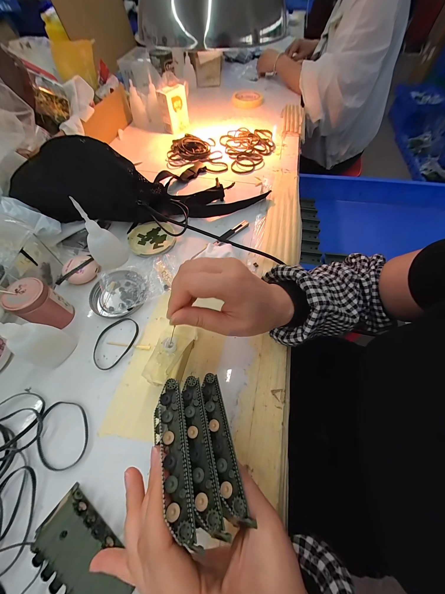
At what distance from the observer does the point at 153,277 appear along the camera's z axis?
31.7 cm

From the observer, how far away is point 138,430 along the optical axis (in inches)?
8.96

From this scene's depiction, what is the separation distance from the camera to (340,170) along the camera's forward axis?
1021 mm

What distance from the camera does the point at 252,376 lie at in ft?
0.847

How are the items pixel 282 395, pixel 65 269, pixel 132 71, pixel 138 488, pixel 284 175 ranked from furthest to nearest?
pixel 132 71 → pixel 284 175 → pixel 65 269 → pixel 282 395 → pixel 138 488

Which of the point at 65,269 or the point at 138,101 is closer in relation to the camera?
the point at 65,269

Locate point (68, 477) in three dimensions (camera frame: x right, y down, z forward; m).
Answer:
(-0.153, 0.179, 0.209)

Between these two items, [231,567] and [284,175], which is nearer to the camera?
[231,567]

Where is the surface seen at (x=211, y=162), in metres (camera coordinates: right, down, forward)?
(-0.026, -0.321, 0.504)

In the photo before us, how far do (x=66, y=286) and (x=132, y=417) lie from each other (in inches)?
8.58

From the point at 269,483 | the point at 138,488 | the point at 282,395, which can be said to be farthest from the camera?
the point at 282,395

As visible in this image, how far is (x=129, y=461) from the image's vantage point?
214mm

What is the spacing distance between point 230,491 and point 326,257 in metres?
0.552

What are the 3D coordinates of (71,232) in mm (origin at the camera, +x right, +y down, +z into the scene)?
(-261, -111, 363)

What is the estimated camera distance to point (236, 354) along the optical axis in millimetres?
269

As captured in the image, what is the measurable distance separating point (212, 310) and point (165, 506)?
0.136m

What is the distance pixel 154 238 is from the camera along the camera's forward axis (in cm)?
37.5

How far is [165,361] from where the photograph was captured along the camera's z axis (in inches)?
9.21

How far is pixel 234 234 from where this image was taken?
371 millimetres

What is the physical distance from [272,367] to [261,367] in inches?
0.52

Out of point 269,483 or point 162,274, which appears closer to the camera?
point 269,483

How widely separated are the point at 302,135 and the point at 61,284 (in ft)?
2.249

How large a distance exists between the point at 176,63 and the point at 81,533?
118.0 centimetres
